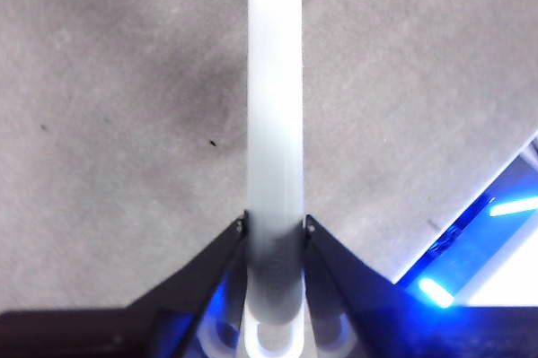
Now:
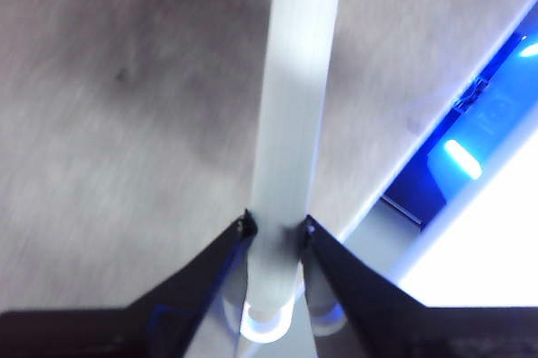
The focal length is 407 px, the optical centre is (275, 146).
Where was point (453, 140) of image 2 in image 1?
[427, 278]
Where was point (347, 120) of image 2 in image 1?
[382, 211]
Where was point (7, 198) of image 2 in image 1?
[78, 228]
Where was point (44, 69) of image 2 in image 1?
[150, 129]
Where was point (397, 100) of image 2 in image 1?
[422, 202]
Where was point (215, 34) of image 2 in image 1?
hidden
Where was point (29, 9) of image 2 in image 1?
[152, 84]
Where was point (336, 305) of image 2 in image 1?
on the gripper
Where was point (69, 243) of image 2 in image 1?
[121, 279]
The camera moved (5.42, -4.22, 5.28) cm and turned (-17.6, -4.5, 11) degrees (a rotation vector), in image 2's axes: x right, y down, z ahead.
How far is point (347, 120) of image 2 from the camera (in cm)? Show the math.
Match in image 1: (382, 211)
Lens distortion: small
With the camera's turn undone = (382, 211) rotated by (17.6, 4.5, -11) degrees = (416, 60)
Disparity in x = 416 − 347 = 69 px
Pixels from centre = 416 − 275 = 141 px
Depth = (focal length × move right − pixels from centre × move ahead) ÷ disparity = (407 × 5.42 − 141 × 5.28) ÷ 69 = (2205.94 − 744.48) ÷ 69 = 1461.46 ÷ 69 = 21.2 cm
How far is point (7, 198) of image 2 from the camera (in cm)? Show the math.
Match in image 1: (78, 228)
Lens distortion: small
With the camera's turn undone = (78, 228) rotated by (17.6, 4.5, -11) degrees = (127, 133)
Disparity in x = 127 − 7 = 120 px
Pixels from centre = 127 − 275 = -148 px
Depth = (focal length × move right − pixels from centre × move ahead) ÷ disparity = (407 × 5.42 − (-148) × 5.28) ÷ 120 = (2205.94 − (-781.44)) ÷ 120 = 2987.38 ÷ 120 = 24.9 cm
